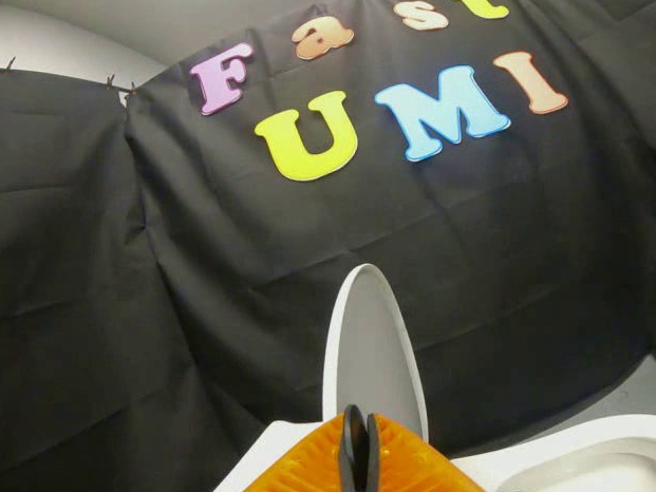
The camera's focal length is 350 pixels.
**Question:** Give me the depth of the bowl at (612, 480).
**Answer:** 10.0 inches

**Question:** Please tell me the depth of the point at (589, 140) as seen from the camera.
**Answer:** 34.6 inches

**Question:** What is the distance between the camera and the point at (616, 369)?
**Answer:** 33.4 inches

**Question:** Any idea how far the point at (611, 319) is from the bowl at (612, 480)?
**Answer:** 32.3 inches

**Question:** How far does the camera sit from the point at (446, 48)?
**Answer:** 38.7 inches

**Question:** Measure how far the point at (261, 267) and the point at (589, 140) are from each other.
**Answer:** 46.9 inches

